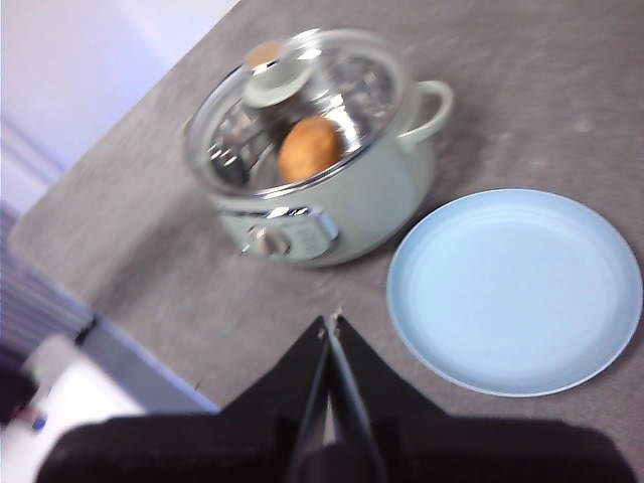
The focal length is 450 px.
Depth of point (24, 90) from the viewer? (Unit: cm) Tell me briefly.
The depth of point (24, 90) is 123.0 cm.
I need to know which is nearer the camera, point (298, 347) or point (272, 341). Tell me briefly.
Measured from the camera, the closer of point (298, 347) and point (272, 341) is point (298, 347).
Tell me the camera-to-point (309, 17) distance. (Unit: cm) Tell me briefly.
From the lens, point (309, 17) is about 84.8 cm away.
